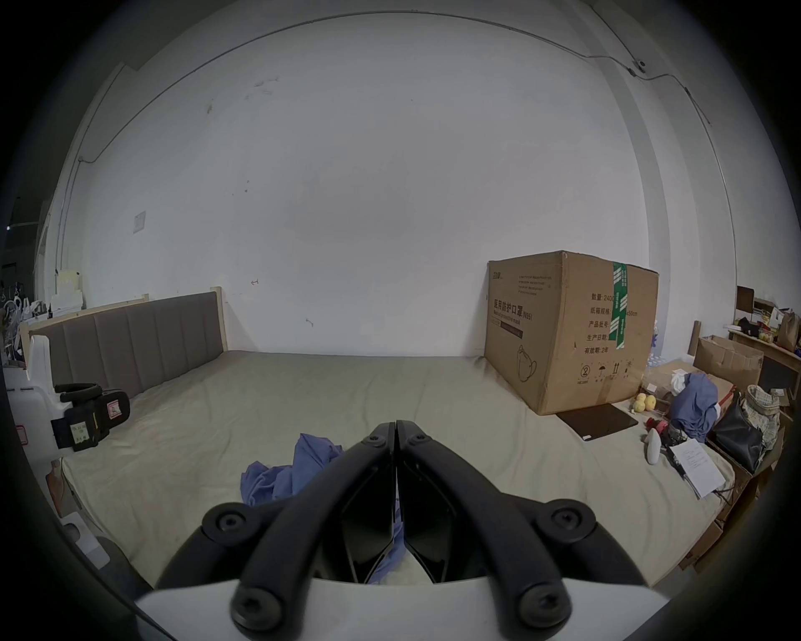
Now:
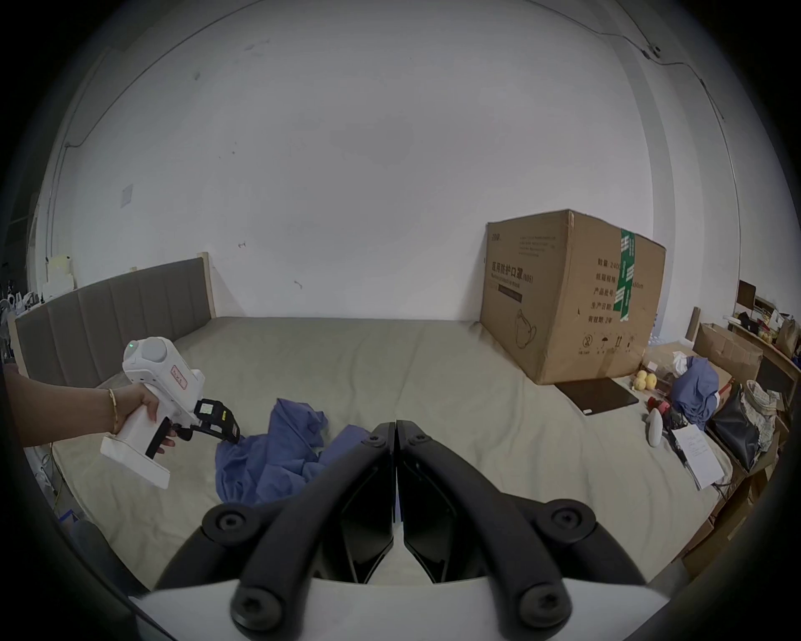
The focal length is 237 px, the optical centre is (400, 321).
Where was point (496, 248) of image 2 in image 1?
[497, 286]
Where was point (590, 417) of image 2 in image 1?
[590, 443]
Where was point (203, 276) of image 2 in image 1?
[216, 310]
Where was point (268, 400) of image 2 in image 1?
[292, 435]
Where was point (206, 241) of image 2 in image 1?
[218, 275]
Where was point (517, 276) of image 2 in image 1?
[518, 313]
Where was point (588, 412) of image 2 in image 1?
[588, 438]
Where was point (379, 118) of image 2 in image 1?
[385, 163]
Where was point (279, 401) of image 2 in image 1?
[302, 435]
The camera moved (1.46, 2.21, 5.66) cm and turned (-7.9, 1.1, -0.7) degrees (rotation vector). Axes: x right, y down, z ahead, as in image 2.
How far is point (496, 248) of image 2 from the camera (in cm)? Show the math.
Same point in image 1: (497, 286)
Lens distortion: too large to triangulate
Depth by eye: about 96.1 cm
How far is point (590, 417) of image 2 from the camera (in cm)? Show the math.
Same point in image 1: (590, 443)
Lens distortion: too large to triangulate
Depth by eye: about 44.0 cm
